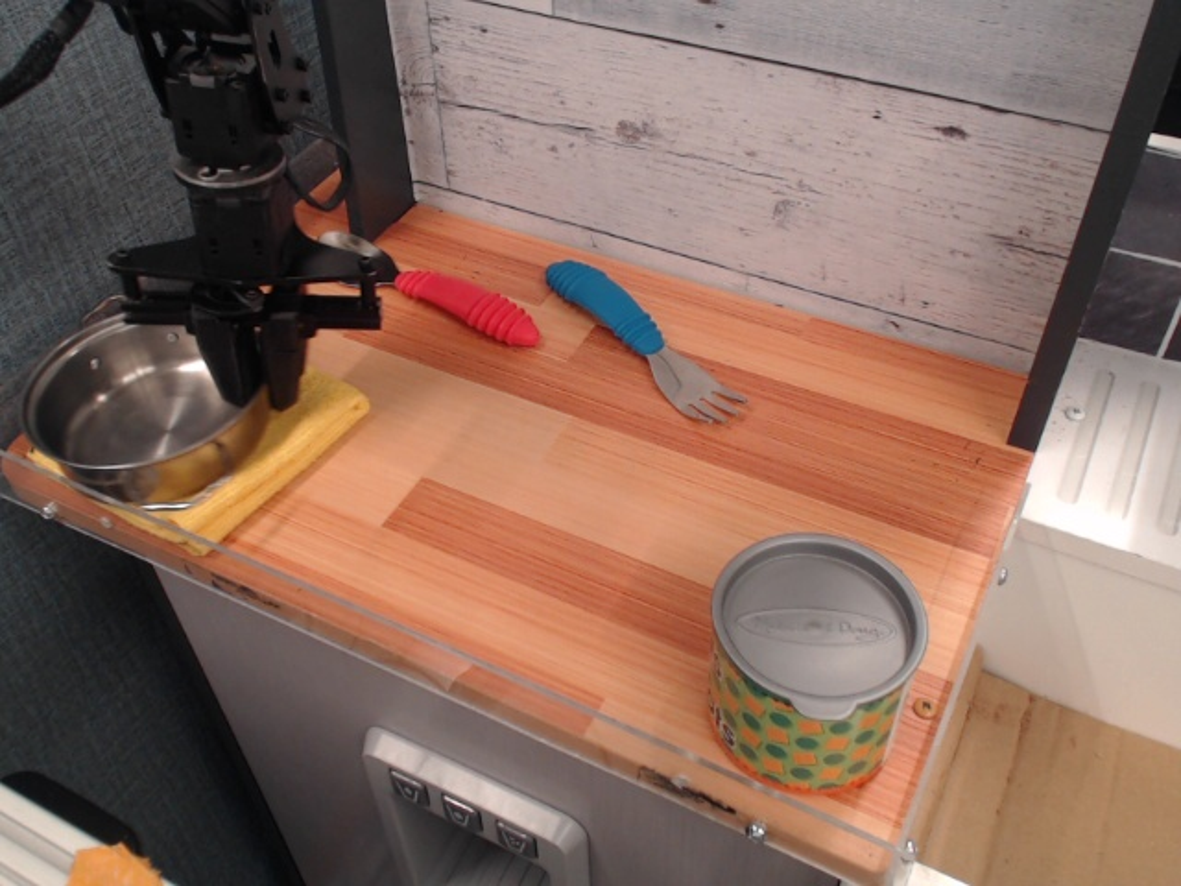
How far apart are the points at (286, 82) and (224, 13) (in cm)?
5.1
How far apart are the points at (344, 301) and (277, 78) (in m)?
0.095
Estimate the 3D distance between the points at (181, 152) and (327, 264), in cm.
6.8
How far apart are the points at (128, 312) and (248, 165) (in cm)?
9.0
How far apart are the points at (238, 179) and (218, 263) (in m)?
0.042
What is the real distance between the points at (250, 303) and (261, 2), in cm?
12.4
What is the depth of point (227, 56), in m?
0.393
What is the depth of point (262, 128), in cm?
40.1
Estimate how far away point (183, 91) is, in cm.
38.3
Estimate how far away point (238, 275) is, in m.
0.429
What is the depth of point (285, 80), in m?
0.396
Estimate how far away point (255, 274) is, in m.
0.429
